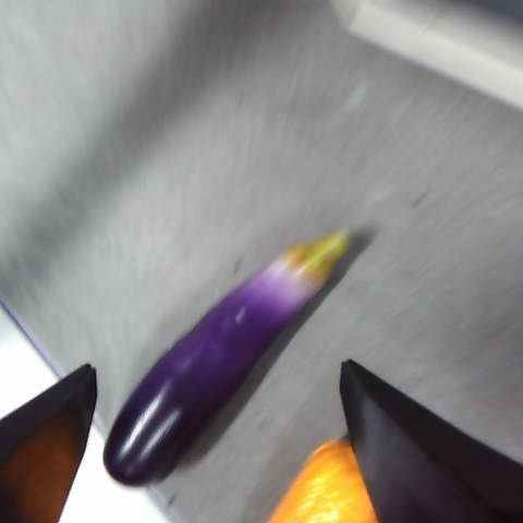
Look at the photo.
> What's the left-right and up-down distance between where the gripper is pointing and the corn? (in cm) Round it.
right: 5 cm, then down: 12 cm
> How far away does the eggplant sit from the point where this was shot? (in cm) Round it.
approximately 29 cm
> How far forward along the gripper's pointing direction does the corn sit relative to the gripper's fingertips? (in cm) Round it.
approximately 7 cm
